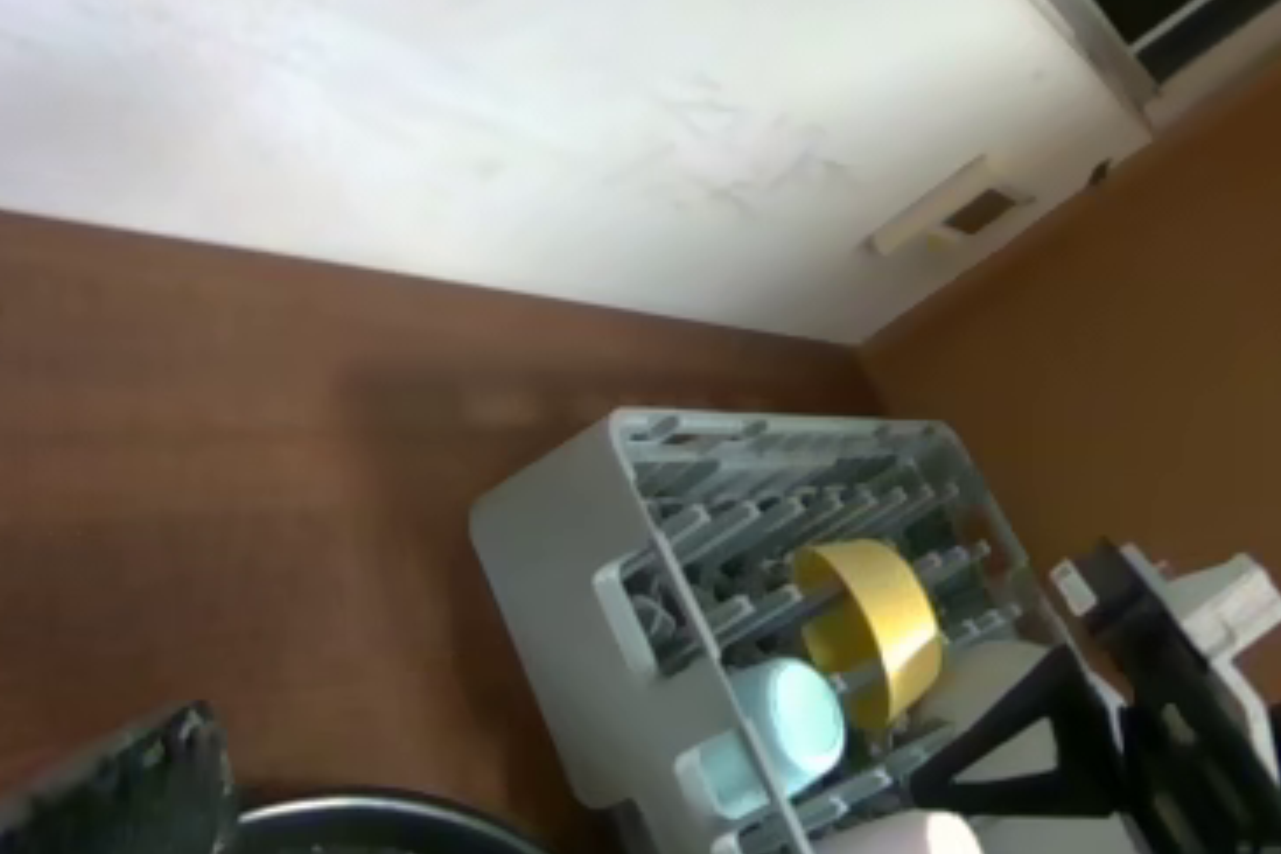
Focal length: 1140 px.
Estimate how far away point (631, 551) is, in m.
0.55
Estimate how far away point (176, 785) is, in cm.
8.7
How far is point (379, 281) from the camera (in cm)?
65.2
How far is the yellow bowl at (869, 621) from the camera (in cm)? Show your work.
Physical size ≈ 10.5 cm
Opposite edges: (827, 545), (908, 708)
Size in pixels = √((908 − 827)² + (708 − 545)²) = 182 px
Distance from the camera = focal length × physical size / size in pixels = 1140 × 10.5 / 182 = 65.8 cm
